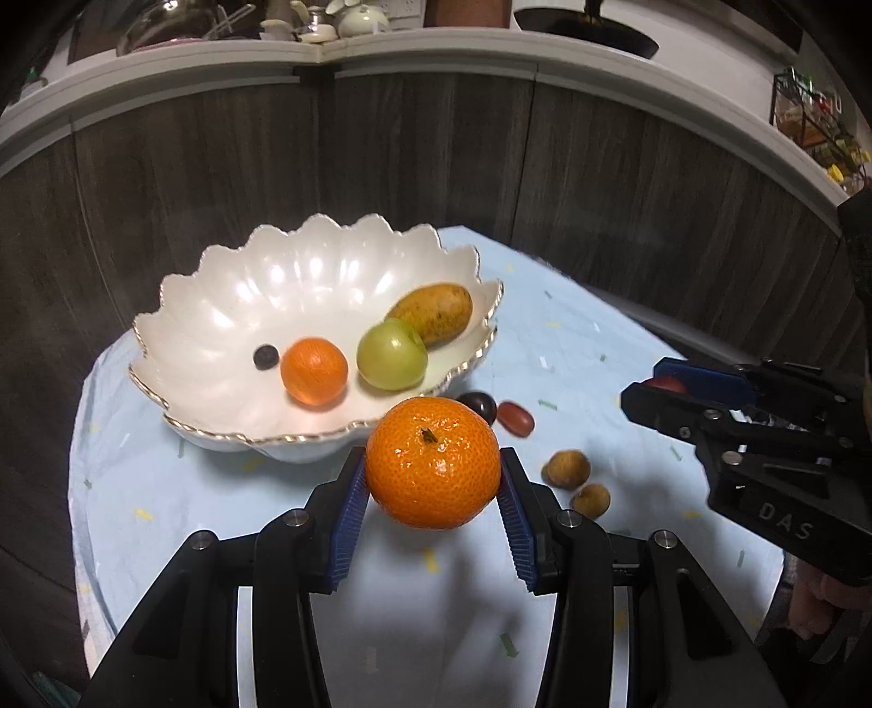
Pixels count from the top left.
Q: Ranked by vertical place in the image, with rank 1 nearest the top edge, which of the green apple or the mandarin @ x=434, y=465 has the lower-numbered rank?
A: The green apple
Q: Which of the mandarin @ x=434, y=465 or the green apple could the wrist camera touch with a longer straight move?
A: The green apple
